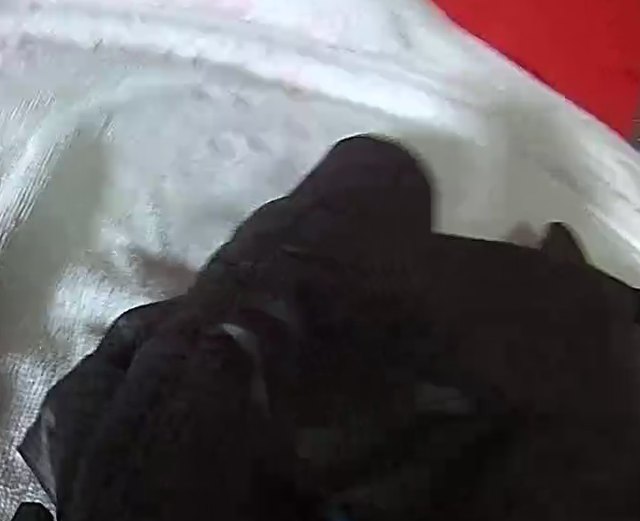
* **foreground pick, the point at <405, 105> vs the point at <28, 200>:** The point at <28, 200>
* **the point at <206, 251>/the point at <10, 454> farther from lens:** The point at <206, 251>
* **the point at <619, 64> depth estimate:** 69.4 cm
* **depth at the point at <23, 32>:** 29.0 cm
* **the point at <579, 8> depth:** 67.0 cm
* **est. distance the point at <28, 200> to the point at <10, 454>:** 10.3 cm
